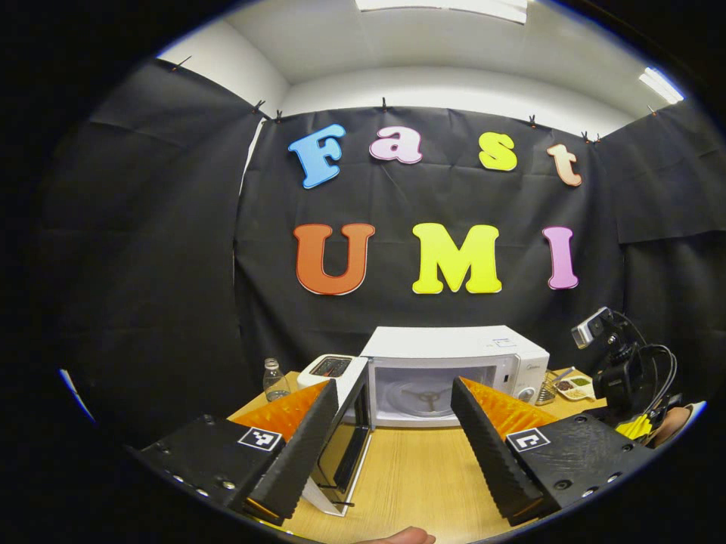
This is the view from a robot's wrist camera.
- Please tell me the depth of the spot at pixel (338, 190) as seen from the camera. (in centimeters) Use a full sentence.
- Looking through the camera, the spot at pixel (338, 190) is about 87.3 centimeters away.
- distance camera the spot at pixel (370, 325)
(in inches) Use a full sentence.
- The depth of the spot at pixel (370, 325) is 32.9 inches.
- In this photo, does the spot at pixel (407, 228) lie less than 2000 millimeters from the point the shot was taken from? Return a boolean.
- true
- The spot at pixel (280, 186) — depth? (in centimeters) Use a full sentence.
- The spot at pixel (280, 186) appears at a camera distance of 90.1 centimeters.
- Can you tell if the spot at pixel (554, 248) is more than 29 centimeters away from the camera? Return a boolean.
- true
